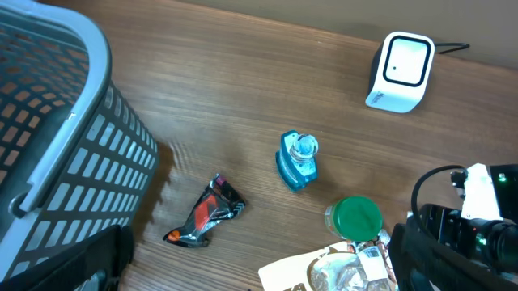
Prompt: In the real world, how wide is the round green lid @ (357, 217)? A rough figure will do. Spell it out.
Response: seventy-one millimetres

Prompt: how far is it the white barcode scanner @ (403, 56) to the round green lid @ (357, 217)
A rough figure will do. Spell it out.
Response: two hundred ninety-seven millimetres

